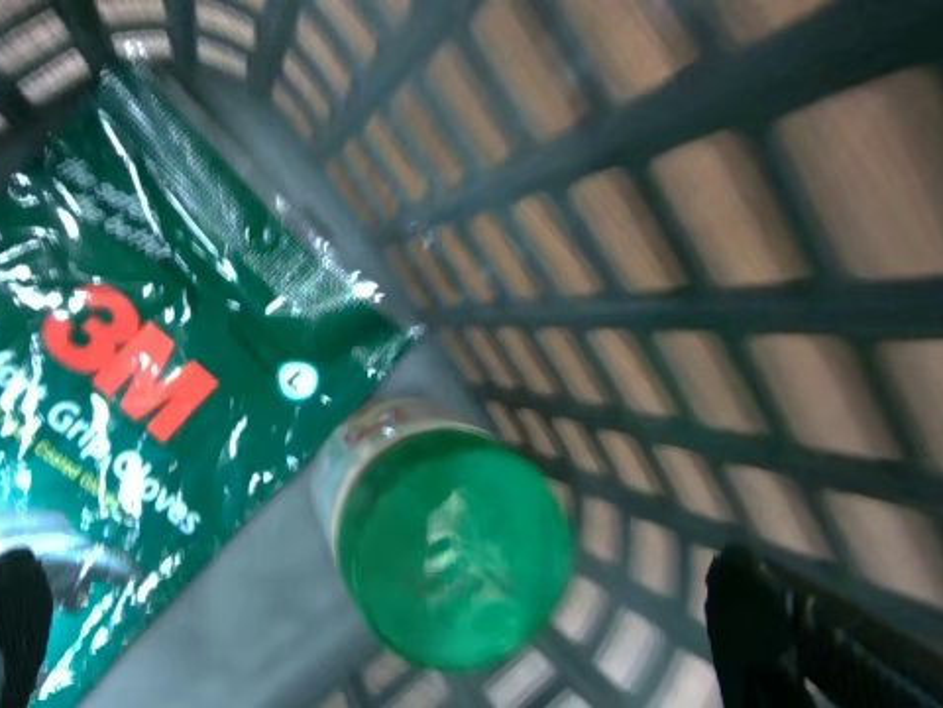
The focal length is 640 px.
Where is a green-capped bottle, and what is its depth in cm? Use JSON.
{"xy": [439, 504], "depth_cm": 16.6}
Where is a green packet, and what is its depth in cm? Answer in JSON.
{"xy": [110, 374], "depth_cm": 22.1}
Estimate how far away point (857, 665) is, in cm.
6.6
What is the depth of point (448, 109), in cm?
13.7
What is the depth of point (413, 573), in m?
0.16
